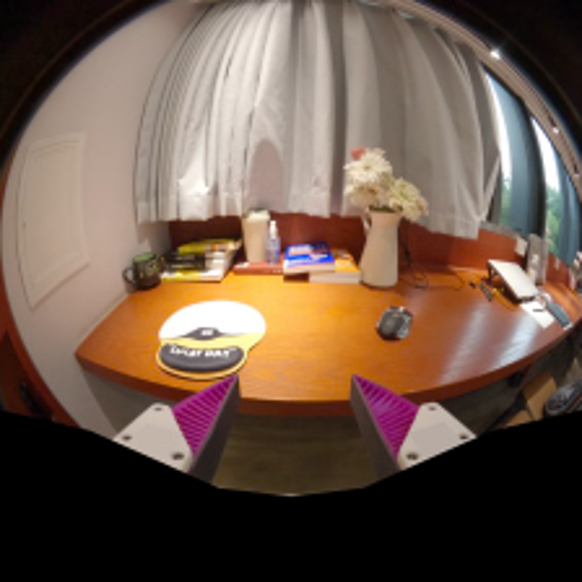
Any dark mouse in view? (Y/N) Y
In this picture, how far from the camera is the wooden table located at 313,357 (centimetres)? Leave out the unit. 38.5
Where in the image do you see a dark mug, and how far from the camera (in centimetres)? 146,271, 58.3 cm
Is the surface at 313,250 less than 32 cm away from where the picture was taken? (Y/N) N
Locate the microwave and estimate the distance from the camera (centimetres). No microwave visible
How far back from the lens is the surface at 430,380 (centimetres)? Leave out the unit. 31.3
